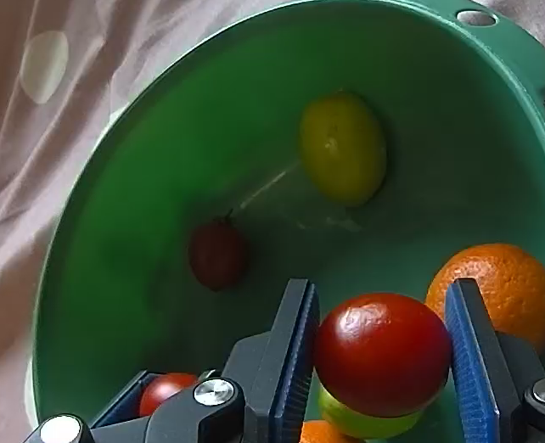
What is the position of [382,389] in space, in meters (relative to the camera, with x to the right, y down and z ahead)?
(0.021, 0.035, 0.103)

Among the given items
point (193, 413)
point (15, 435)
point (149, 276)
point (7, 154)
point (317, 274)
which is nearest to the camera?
point (193, 413)

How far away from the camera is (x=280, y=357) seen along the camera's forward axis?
0.314 ft

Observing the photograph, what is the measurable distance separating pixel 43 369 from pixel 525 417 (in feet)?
0.60

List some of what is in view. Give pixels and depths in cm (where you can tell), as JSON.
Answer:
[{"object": "bowl", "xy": [522, 53], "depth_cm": 12.3}, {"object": "green fruit", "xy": [366, 424]}, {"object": "red tomato", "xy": [382, 351], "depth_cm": 10.3}, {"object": "orange", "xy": [492, 286]}]

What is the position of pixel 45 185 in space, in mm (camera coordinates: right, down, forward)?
(-190, -24, 406)

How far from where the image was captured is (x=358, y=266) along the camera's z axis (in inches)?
8.43

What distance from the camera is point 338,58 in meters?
0.19

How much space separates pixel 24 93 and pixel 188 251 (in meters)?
0.33

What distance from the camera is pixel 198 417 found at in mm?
80

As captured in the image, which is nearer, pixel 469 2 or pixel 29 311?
pixel 469 2

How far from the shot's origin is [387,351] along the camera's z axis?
10.3 centimetres

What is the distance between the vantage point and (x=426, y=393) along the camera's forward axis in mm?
104

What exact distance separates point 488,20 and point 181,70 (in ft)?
0.41

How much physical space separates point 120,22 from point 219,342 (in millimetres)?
304

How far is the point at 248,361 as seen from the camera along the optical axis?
0.322 ft

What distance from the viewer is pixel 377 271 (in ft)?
0.68

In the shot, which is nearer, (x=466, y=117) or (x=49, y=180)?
(x=466, y=117)
